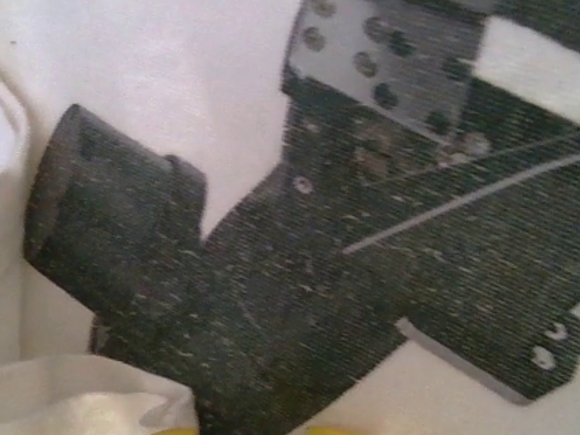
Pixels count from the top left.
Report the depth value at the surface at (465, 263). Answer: ~3 in
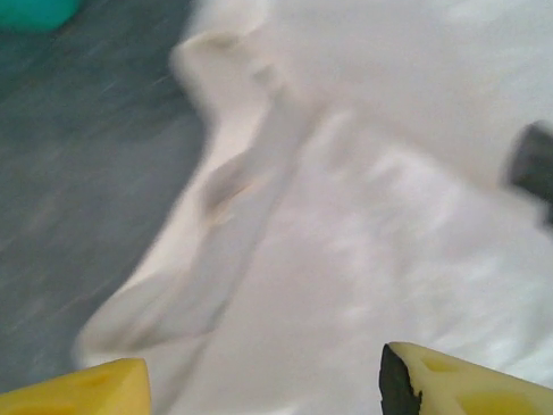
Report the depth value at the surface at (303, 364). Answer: ~9 in
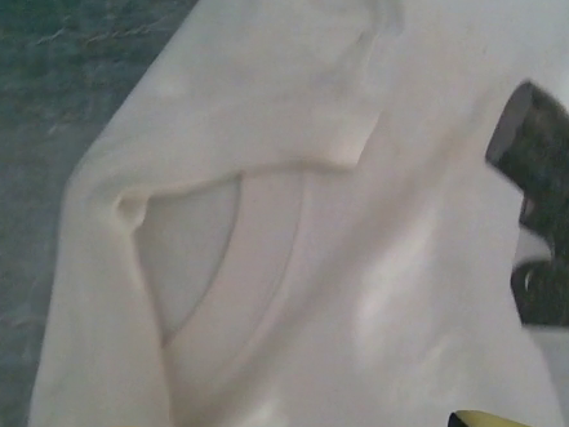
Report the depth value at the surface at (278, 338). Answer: ~7 in
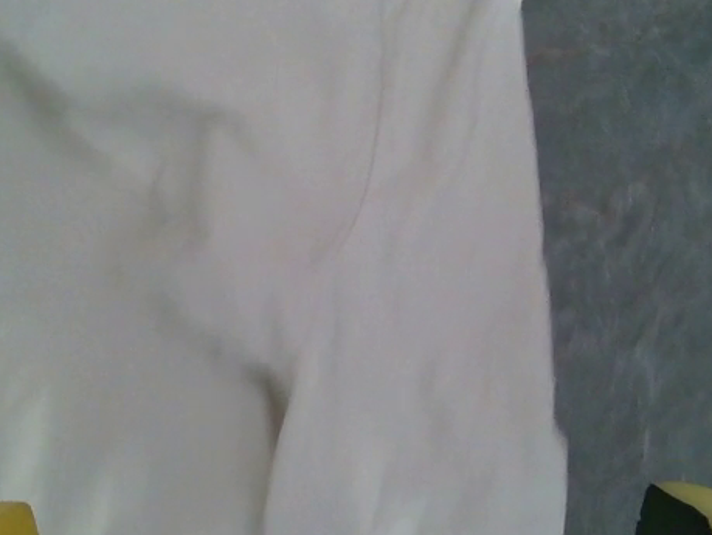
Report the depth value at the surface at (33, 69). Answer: ~9 in
